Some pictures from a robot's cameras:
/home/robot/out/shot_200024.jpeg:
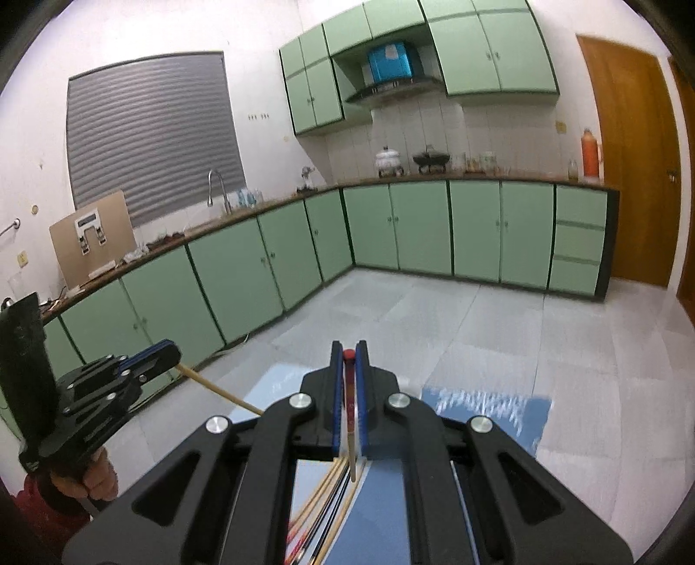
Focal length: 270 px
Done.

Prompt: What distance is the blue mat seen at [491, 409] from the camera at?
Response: 0.39 m.

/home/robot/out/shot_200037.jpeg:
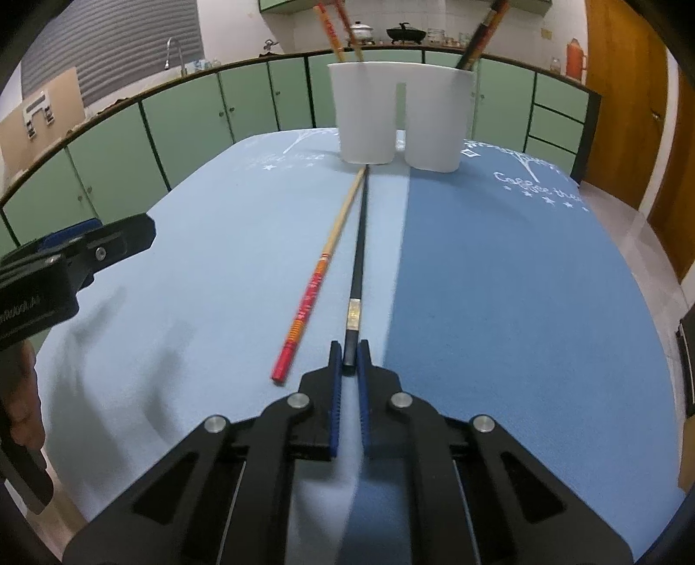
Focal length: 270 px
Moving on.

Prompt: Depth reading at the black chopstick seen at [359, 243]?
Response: 0.18 m.

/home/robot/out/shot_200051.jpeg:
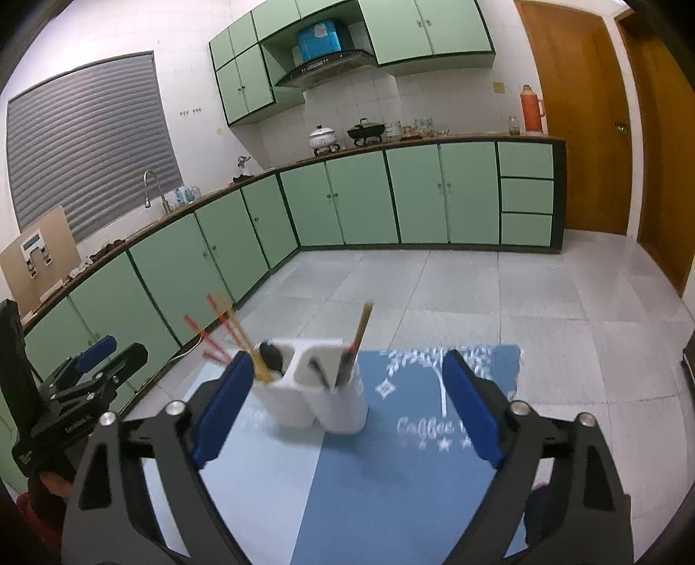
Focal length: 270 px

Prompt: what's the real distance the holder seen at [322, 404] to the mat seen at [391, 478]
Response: 0.13 m.

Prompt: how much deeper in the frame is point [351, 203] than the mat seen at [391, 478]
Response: 1.65 m.

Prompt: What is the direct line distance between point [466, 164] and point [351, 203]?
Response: 0.88 m.

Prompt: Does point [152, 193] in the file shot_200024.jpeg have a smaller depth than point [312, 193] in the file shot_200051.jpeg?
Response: Yes.

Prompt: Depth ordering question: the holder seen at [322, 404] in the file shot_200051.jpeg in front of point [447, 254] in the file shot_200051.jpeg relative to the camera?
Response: Yes.

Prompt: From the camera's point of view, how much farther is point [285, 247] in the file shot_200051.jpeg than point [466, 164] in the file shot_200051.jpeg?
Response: 0.80 m.

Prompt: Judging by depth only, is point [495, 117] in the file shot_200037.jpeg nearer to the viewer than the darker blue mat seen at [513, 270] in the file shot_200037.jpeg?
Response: No.

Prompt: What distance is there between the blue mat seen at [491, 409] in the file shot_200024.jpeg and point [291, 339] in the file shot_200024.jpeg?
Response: 1.38 m.

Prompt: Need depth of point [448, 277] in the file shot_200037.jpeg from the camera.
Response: 0.16 m.

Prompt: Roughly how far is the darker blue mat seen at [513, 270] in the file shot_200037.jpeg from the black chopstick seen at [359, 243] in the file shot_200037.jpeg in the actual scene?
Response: 0.11 m.

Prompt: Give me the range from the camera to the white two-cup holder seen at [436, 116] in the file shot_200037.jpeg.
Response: 0.22 m.

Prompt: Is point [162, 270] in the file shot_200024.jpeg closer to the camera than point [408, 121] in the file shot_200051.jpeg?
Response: Yes.

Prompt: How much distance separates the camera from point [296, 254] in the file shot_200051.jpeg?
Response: 2.37 m.

